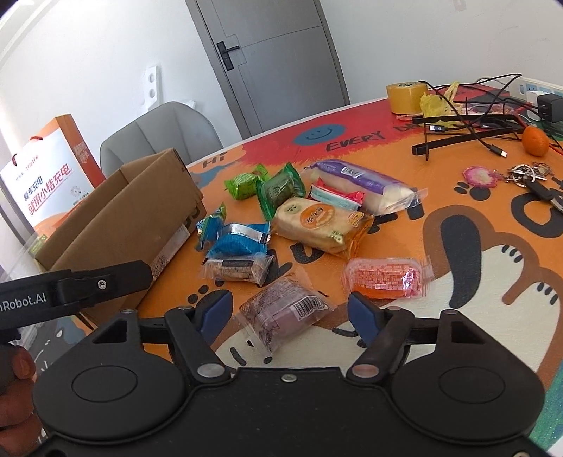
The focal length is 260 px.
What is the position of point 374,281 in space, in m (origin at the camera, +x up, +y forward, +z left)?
(-0.033, 0.165, -0.056)

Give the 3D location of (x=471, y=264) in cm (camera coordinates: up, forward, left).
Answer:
(-2.4, 16.2, -13.7)

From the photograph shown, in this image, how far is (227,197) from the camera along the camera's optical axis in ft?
1.18

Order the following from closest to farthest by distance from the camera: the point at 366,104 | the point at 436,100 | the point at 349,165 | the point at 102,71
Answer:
the point at 349,165
the point at 436,100
the point at 366,104
the point at 102,71

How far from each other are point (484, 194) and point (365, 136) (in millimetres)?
221

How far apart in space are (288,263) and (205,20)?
6.364 feet

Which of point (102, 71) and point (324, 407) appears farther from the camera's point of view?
point (102, 71)

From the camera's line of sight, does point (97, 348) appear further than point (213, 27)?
No

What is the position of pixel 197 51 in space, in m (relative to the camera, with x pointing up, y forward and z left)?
(1.269, 1.449, 0.646)

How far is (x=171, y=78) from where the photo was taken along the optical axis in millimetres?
1518

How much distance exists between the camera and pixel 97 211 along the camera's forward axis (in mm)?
313

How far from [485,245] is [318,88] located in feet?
6.36

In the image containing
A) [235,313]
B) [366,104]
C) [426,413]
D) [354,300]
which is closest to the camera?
[426,413]

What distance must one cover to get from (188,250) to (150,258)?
0.176 feet

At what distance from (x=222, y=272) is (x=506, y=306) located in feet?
0.73

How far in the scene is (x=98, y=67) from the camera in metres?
1.29

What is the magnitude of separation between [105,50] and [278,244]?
2165mm

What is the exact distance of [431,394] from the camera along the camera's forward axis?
43 millimetres

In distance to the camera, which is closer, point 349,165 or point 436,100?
point 349,165

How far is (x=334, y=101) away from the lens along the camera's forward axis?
1.85 m

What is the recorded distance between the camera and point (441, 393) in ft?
0.14

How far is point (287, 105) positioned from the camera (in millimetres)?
1818

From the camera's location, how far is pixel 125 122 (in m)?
1.61
